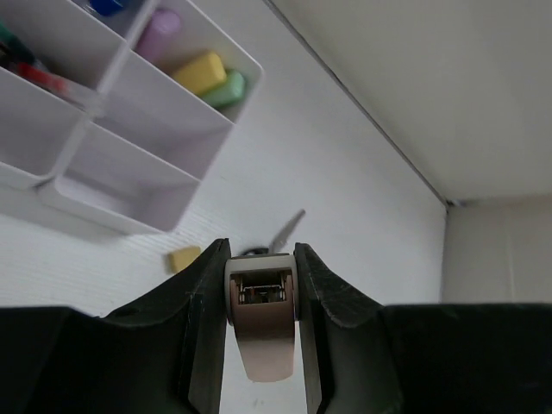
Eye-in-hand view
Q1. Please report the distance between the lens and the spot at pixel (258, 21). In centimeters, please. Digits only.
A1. 46.9

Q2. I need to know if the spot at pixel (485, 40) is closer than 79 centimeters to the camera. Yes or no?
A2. yes

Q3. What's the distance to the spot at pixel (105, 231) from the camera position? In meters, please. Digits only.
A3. 0.307

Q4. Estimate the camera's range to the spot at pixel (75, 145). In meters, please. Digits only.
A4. 0.221

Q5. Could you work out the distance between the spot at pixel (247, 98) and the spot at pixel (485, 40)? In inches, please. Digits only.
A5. 16.3

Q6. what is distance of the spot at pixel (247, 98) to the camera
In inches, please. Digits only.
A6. 11.1

